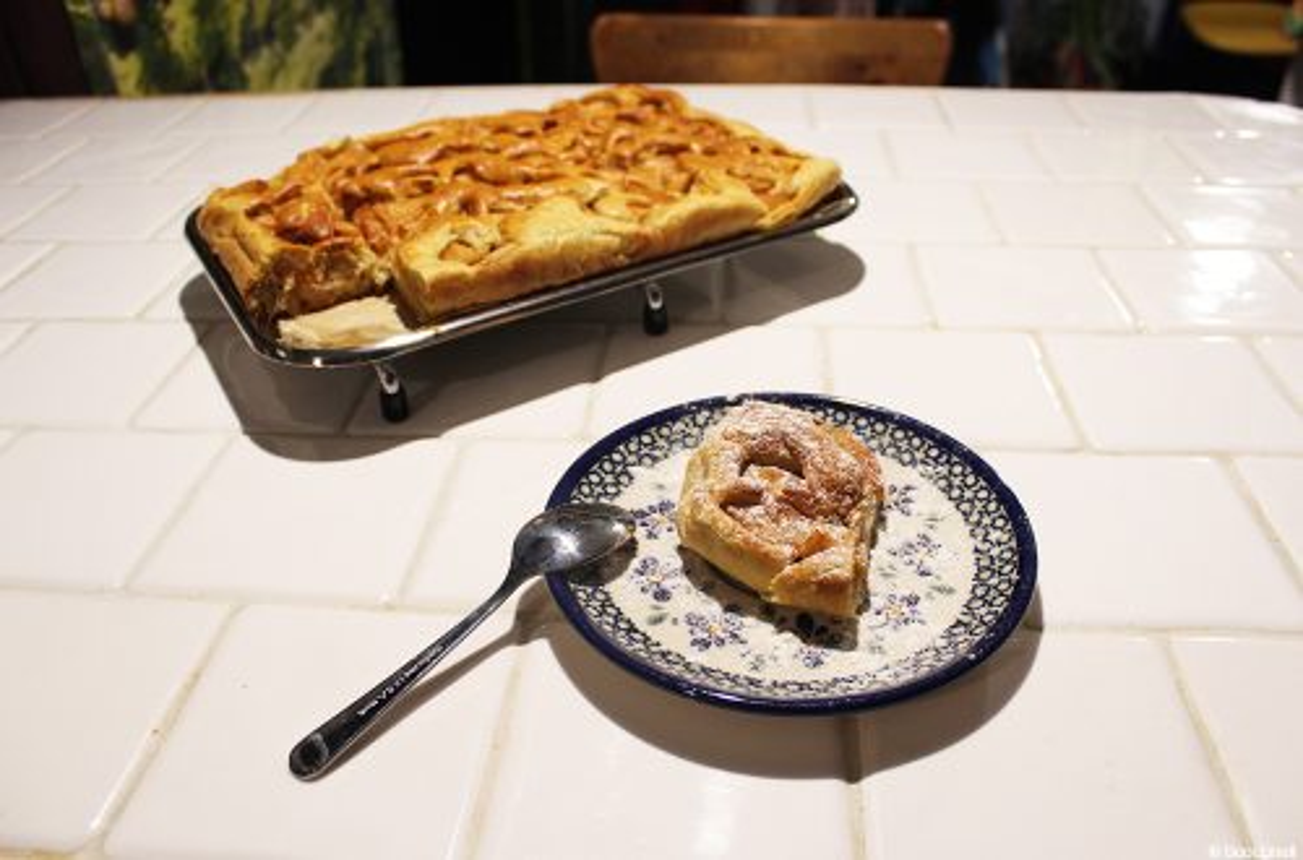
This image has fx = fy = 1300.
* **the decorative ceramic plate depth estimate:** 50.0 centimetres
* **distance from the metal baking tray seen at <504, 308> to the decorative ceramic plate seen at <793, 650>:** 26.1 centimetres
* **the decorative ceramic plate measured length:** 19.0 centimetres
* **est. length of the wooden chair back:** 33.5 centimetres
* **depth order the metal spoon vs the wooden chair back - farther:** the wooden chair back
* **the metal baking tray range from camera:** 67.2 centimetres
